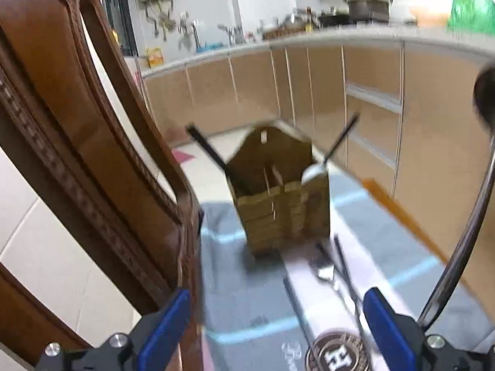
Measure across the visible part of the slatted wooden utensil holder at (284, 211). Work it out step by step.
Real size ≈ 19.2 cm
Edges: (265, 124), (292, 244)
Apparent size = √((292 - 265)² + (244 - 124)²) = 123 px
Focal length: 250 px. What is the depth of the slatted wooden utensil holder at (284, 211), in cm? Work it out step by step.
Distance = focal length × real size / apparent size = 250 × 19.2 / 123 = 39.0 cm
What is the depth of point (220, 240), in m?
0.448
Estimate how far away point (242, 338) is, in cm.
29.7
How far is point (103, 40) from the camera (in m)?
0.212
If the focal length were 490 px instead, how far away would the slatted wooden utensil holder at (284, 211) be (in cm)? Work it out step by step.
Distance = focal length × real size / apparent size = 490 × 19.2 / 123 = 76.5 cm
